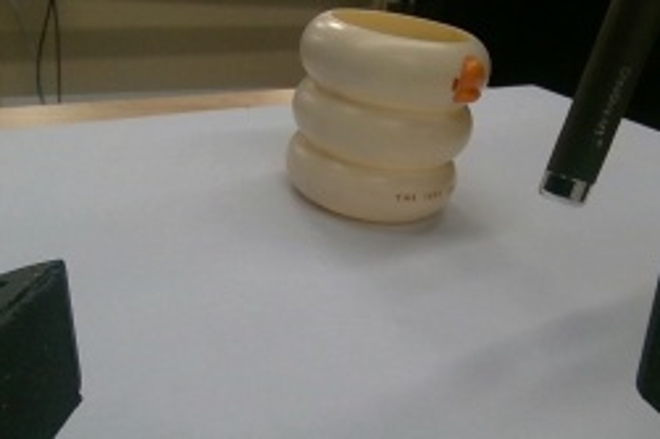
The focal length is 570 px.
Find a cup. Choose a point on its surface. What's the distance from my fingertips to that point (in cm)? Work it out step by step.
Where the fingertips would meet: pixel (348, 281), depth ≈ 11.2 cm
Cup: pixel (395, 67), depth ≈ 27.3 cm
Ahead = object depth − fingertip depth = 27.3 − 11.2 = 16.1 cm
Right of the fingertips ≈ 3.7 cm
Down from the fingertips ≈ -10.0 cm
Total distance = √(ahead² + right² + down²) = √(16.1² + 3.7² + (-10.0)²) = 19.3 cm
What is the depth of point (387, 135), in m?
0.292
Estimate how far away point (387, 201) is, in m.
0.309
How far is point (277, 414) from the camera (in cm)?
19.7
